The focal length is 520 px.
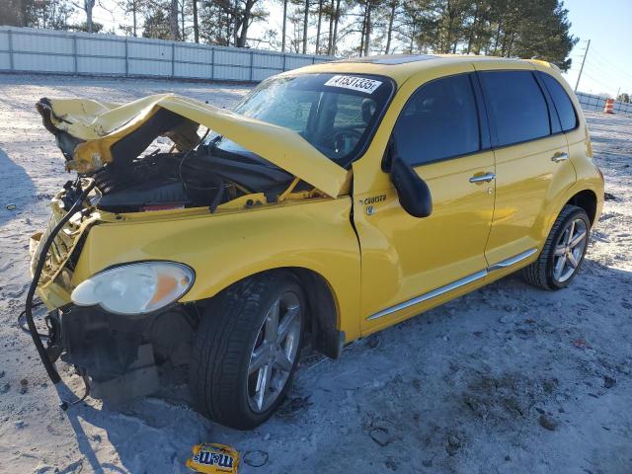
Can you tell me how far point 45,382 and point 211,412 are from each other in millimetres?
1147

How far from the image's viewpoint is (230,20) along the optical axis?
115 ft

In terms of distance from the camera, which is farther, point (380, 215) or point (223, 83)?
point (223, 83)

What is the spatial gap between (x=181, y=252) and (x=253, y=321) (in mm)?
465

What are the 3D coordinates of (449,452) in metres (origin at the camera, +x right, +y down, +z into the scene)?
(0.68, 1.10, 2.64)

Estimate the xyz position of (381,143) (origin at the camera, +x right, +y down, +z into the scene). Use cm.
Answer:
(38, -54, 298)

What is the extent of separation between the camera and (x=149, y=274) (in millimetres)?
2264

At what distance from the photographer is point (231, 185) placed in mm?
2781

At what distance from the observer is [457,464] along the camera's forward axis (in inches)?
101

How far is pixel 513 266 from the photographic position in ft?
13.1

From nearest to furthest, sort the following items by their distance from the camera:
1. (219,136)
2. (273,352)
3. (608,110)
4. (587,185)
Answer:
(273,352) → (219,136) → (587,185) → (608,110)

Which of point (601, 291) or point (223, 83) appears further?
point (223, 83)

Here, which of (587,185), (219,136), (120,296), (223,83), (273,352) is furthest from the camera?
(223,83)

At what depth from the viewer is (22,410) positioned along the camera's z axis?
2.74m

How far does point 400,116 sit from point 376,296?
109cm

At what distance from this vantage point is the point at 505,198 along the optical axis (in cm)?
369

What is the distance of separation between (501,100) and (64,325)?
3205 mm

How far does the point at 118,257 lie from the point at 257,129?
3.04ft

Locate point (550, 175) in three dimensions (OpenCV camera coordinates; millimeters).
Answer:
(1854, -488, 4074)

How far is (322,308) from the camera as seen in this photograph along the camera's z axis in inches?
114

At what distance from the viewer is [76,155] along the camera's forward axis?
102 inches

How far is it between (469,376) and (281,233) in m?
1.65

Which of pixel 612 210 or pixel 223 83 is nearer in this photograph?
pixel 612 210
